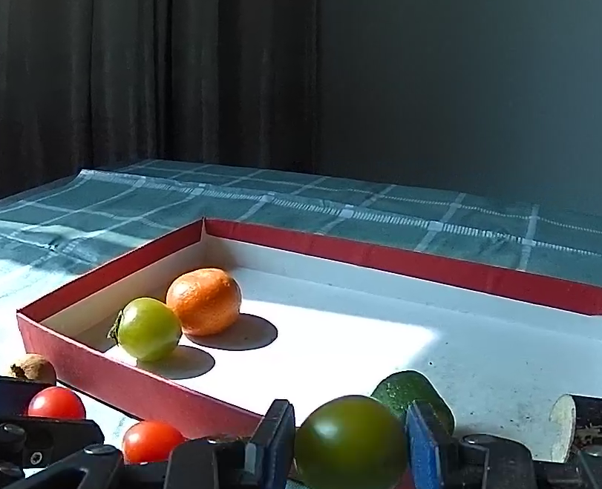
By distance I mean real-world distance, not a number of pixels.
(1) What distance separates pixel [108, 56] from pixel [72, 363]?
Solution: 82.2 cm
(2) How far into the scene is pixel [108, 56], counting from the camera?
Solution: 93.2 cm
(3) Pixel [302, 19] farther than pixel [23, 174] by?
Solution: 39.3 cm
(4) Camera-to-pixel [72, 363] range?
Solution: 25.6 cm
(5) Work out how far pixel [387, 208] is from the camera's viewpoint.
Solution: 57.8 cm
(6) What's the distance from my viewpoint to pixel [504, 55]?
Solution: 107.3 cm
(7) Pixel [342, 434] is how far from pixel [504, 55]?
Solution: 112.5 cm
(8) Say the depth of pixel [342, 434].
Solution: 12.9 cm
